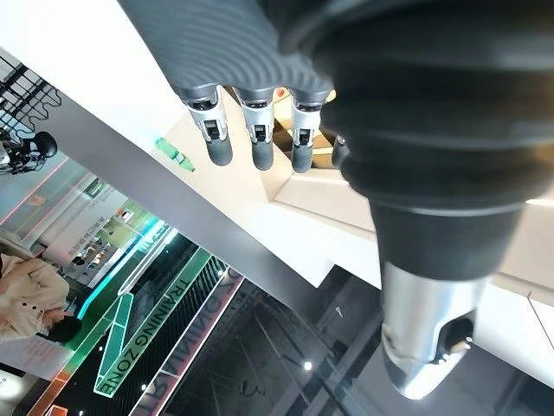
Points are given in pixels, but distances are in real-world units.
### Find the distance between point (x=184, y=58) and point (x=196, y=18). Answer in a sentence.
Measured in 3D, the distance from point (x=184, y=58) to point (x=196, y=18) is 1.4 centimeters.

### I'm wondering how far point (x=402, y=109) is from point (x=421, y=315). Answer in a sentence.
From point (x=421, y=315) to point (x=402, y=109) it is 5.7 centimeters.

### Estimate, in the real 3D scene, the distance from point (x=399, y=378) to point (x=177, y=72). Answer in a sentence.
From point (x=399, y=378) to point (x=177, y=72) it is 12.9 centimeters.

